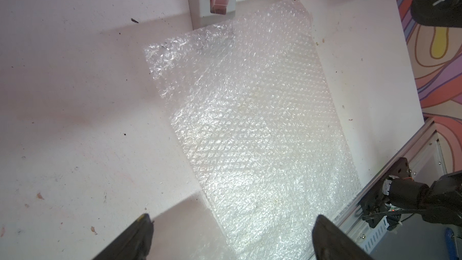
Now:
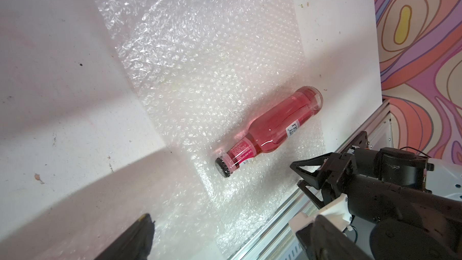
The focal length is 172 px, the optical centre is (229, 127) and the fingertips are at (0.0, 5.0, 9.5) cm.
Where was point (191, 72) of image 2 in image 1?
[226, 125]
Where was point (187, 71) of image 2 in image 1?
[222, 125]
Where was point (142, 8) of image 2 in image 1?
[189, 86]
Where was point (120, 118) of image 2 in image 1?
[156, 173]
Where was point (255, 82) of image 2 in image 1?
[283, 126]
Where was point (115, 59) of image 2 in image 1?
[151, 125]
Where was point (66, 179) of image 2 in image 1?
[113, 230]
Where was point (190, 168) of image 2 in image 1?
[213, 218]
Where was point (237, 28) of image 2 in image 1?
[264, 81]
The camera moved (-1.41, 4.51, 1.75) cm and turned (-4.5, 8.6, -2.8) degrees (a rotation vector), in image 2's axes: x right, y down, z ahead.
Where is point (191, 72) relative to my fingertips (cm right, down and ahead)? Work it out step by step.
In image 1: (226, 125)
Lens distortion: small, but non-square pixels can throw off triangulation
Estimated depth: about 22.7 cm
Right of the camera: about -5.0 cm
Down from the camera: about -6.8 cm
Offset = (right, down, depth) - fingertips = (-5.0, -6.8, 22.7) - (0.0, 5.0, 9.5) = (-5.0, -11.8, 13.2) cm
Would the fingertips close on that exact spot? no
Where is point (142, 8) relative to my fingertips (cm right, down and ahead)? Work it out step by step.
In image 1: (189, 86)
Lens distortion: small, but non-square pixels can throw off triangulation
Estimated depth: about 19.2 cm
Right of the camera: about -9.7 cm
Down from the camera: about -12.4 cm
Offset = (right, down, depth) - fingertips = (-9.7, -12.4, 19.2) - (0.0, 5.0, 9.5) = (-9.7, -17.4, 9.7) cm
Would the fingertips close on that exact spot? no
